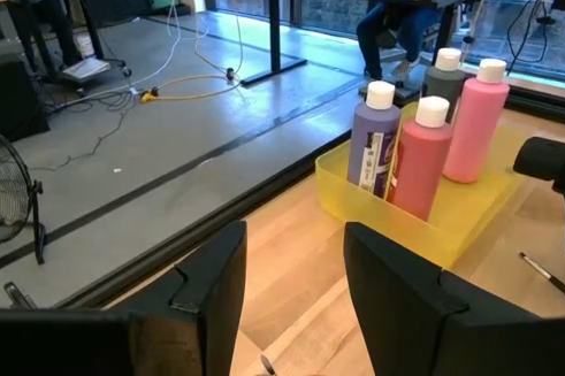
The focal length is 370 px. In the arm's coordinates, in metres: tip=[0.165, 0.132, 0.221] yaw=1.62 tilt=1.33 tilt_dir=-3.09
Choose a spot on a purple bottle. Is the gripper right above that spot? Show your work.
Purple bottle: pixel (375, 113)
Spot straight below the gripper: below the picture
Gap right in the picture ≈ 0.110 m
Gap up in the picture ≈ 0.284 m
Picture right, in the arm's axes = (cos(yaw), sin(yaw)) = (cos(1.62), sin(1.62)) = (-0.049, 0.999)
Picture up, in the arm's axes = (-sin(yaw), cos(yaw)) = (-0.999, -0.049)
Move = gap right · picture right + gap up · picture up = 0.110 · (-0.049, 0.999) + 0.284 · (-0.999, -0.049) = (-0.289, 0.096) m
New position = tip + move = (0.165, 0.132) + (-0.289, 0.096) = (-0.124, 0.228) m
Length of the move = √((-0.289)² + 0.096²) = 0.305 m
Lined up (within 0.02 m)? 0.305 ≥ 0.02, so no
